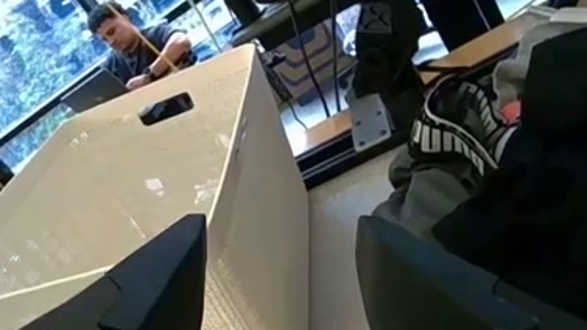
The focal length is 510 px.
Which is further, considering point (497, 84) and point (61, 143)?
point (61, 143)

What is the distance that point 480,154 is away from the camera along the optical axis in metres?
0.399

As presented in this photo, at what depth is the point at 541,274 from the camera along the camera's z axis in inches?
12.65

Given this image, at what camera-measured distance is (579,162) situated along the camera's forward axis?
35.8 cm

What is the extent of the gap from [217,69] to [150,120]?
12.0cm

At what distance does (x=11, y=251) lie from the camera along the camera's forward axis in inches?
19.85

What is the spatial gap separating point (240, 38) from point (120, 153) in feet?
1.385

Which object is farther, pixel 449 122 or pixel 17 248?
pixel 17 248

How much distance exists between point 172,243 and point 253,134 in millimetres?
378

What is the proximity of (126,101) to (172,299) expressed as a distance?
62.4cm

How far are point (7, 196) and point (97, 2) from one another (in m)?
3.002

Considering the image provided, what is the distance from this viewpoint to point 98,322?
2.33 inches

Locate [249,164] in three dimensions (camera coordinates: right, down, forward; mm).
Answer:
(-39, -1, 432)

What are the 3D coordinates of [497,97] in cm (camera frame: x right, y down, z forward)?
(15.9, -5.4, 42.3)

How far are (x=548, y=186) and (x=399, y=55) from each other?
29.0 centimetres

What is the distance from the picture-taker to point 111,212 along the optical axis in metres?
0.681

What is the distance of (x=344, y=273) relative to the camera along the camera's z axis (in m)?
0.538

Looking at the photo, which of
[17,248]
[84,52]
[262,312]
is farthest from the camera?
[84,52]

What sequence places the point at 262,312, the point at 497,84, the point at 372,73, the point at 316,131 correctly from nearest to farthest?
the point at 262,312
the point at 497,84
the point at 372,73
the point at 316,131

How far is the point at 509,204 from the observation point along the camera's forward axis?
13.38 inches

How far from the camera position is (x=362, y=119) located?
72.0cm

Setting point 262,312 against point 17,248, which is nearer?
point 262,312

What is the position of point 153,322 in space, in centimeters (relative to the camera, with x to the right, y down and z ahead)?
(-1.8, 2.0, 6.3)
